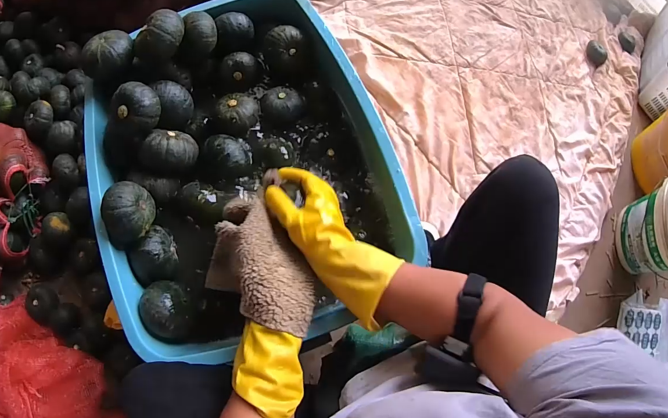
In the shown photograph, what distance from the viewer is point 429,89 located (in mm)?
884

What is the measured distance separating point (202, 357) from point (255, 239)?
184 mm

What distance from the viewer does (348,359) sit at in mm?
516

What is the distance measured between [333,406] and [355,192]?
31.8cm

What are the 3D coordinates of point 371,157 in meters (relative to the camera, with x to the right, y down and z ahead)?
(0.064, -0.085, 0.593)

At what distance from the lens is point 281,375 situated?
36.7cm

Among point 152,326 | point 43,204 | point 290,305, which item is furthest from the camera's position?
point 43,204

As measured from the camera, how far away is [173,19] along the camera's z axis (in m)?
0.478

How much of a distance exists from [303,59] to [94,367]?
76.8cm

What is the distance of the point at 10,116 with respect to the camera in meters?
0.643

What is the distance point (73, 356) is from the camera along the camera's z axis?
56.8 centimetres

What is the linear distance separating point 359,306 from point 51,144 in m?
0.842

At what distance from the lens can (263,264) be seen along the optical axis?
401 millimetres

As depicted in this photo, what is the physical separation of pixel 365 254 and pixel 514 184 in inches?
8.35

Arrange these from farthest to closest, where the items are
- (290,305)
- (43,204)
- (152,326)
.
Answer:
(43,204)
(152,326)
(290,305)

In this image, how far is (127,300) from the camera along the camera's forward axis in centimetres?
44.4

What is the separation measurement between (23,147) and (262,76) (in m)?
0.644

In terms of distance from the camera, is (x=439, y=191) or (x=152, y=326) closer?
(x=152, y=326)

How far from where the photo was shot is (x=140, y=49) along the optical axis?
48.6cm

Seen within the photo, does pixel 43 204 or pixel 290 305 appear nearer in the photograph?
pixel 290 305

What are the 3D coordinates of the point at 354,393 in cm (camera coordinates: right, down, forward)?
(3.3, 22.3, 39.3)

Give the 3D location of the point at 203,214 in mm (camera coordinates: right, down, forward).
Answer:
(-210, 11, 549)
